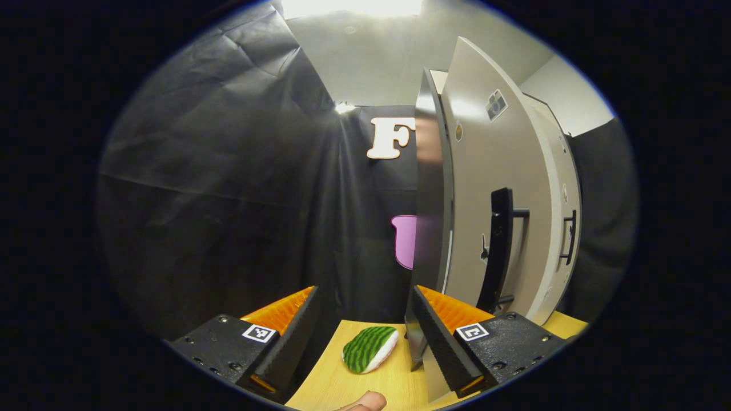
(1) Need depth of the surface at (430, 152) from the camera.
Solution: ~441 millimeters.
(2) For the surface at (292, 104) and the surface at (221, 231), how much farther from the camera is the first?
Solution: ~209 millimeters.
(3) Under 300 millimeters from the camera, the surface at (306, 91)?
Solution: No.
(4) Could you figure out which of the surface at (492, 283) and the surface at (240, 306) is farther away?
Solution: The surface at (240, 306).
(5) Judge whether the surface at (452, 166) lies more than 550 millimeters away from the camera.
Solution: No.
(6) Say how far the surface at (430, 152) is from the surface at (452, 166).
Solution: ~126 millimeters.
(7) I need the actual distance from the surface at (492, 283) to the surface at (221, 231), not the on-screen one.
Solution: ~392 millimeters.
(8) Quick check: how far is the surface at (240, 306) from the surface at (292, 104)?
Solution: ~643 millimeters.
